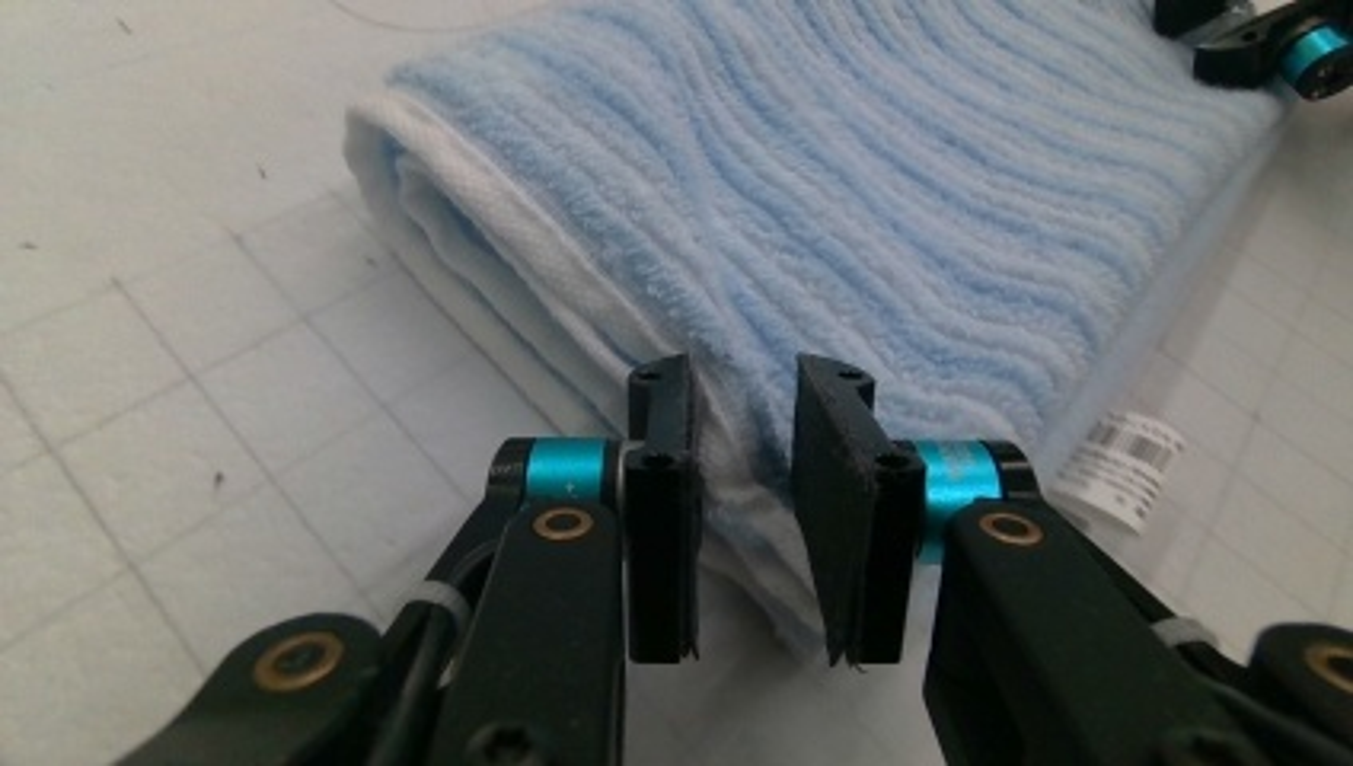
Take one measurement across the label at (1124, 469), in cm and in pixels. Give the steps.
Actual size ≈ 1.5 cm
Edge pixels: (1076, 447), (1160, 486)
Size in the image = sqrt((1160 - 1076)^2 + (486 - 447)^2) = 93 px
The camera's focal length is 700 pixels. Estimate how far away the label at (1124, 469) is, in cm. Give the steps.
Distance = focal length * actual size / size in the image = 700 * 1.5 / 93 = 11.3 cm
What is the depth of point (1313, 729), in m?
0.050
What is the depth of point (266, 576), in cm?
9.7
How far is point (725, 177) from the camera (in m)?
0.137
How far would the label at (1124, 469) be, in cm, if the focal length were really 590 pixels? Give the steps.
Distance = focal length * actual size / size in the image = 590 * 1.5 / 93 = 9.5 cm
